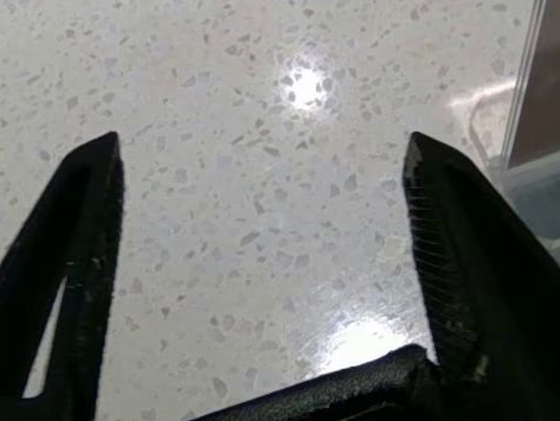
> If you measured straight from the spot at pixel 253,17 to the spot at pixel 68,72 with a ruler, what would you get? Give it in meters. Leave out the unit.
0.06
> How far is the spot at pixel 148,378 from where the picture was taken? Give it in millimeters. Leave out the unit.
208
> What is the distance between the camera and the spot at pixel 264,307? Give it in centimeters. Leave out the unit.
21
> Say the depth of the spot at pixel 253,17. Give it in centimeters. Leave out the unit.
25
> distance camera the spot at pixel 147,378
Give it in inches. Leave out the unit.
8
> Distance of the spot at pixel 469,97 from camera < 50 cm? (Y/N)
Y
